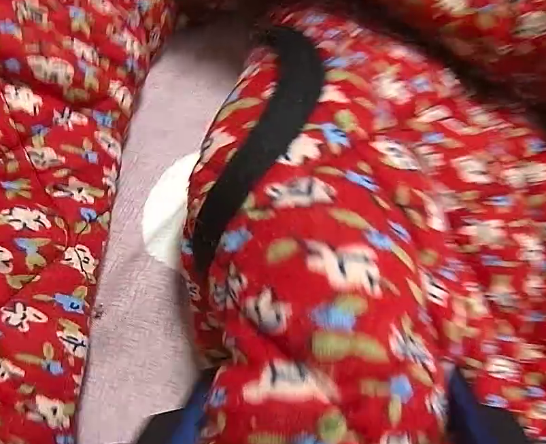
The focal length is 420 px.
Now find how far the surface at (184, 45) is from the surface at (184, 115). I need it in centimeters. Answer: roughly 5.0 centimeters
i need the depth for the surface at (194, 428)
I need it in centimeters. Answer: Approximately 8.5 centimeters.
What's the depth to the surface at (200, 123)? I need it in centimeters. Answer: Roughly 16.9 centimeters.
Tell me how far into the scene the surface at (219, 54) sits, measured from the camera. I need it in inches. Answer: 7.6 inches or so.
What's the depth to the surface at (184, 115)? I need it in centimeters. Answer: Roughly 17.1 centimeters.
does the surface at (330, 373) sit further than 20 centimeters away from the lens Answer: Nope.
